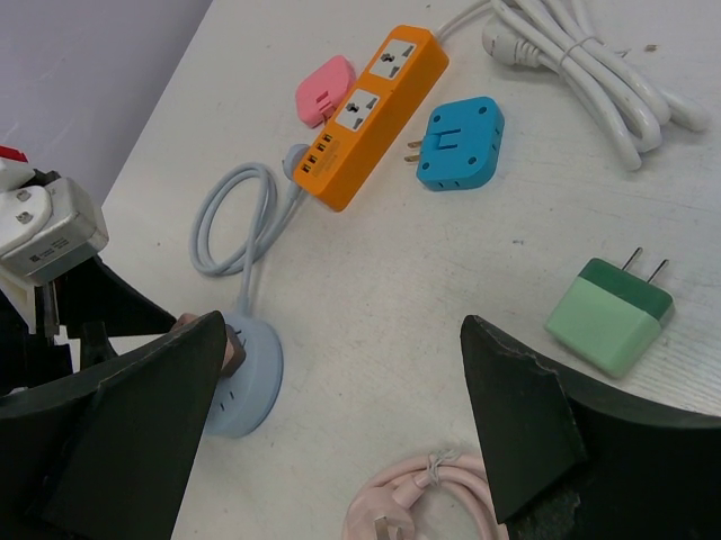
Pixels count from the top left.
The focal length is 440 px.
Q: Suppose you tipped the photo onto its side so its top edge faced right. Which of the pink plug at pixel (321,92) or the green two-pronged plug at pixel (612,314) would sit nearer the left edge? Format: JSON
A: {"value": "the green two-pronged plug"}
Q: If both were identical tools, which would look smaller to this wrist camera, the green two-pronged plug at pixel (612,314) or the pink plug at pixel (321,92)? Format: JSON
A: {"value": "the pink plug"}
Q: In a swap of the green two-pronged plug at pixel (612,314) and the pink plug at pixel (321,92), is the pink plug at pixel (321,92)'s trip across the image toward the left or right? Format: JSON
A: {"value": "right"}
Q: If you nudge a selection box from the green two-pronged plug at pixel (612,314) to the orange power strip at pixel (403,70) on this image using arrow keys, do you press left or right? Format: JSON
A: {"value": "left"}
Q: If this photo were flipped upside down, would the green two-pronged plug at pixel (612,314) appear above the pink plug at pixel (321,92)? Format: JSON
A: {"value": "yes"}
